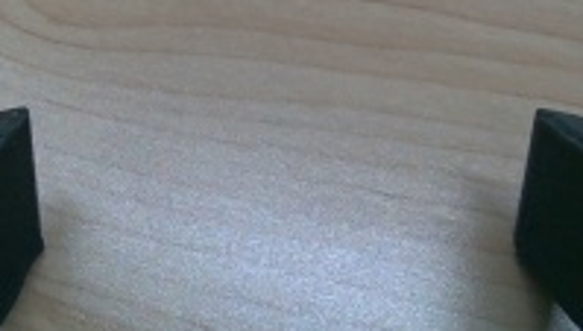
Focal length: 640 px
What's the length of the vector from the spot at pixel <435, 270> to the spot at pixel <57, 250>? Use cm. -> The direct distance between the spot at pixel <435, 270> and the spot at pixel <57, 250> works out to 6.1 cm.
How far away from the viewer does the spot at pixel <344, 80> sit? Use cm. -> Seen from the camera, the spot at pixel <344, 80> lies at a depth of 11.9 cm.
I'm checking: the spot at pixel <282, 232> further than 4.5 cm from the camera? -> Yes
